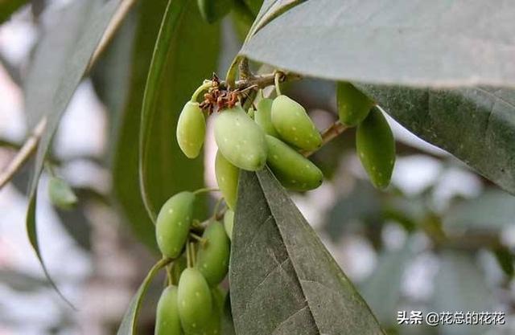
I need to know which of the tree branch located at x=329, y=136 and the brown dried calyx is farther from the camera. The tree branch
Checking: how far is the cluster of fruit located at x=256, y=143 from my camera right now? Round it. Roughly 0.24 m
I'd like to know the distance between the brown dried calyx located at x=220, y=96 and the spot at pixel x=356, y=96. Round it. Roughly 0.03 m
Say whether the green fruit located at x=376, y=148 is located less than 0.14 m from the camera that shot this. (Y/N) N
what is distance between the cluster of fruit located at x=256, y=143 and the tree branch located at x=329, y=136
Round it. Roughly 0.06 m
